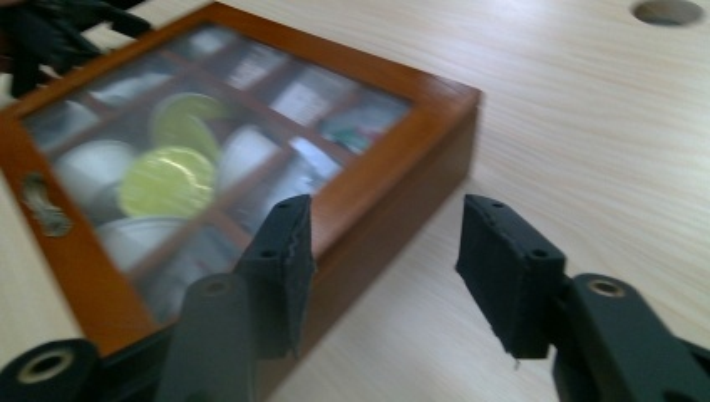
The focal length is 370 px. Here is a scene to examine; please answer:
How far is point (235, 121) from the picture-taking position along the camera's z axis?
222mm

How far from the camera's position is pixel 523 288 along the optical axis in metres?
0.071

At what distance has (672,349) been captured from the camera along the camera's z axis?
2.10 inches

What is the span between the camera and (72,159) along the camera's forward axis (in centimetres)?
21.5

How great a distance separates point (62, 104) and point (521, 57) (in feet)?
1.137

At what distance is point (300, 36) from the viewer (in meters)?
0.258

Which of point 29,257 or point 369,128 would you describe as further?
point 29,257

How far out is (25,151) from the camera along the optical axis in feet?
0.716

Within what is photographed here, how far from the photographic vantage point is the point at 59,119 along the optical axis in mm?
244

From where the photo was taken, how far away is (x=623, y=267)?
0.594 feet

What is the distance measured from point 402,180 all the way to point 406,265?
57mm

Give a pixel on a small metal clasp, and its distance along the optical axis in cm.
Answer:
(41, 205), 18.3 cm

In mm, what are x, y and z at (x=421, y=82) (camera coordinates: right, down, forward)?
(37, -65, 202)

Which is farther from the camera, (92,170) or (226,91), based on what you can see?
(226,91)

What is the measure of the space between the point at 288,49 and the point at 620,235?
23.1 cm

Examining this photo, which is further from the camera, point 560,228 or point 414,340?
point 560,228

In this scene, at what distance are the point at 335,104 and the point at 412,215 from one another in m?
0.079

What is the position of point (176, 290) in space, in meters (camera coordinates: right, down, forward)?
(-0.074, 0.038, 0.151)
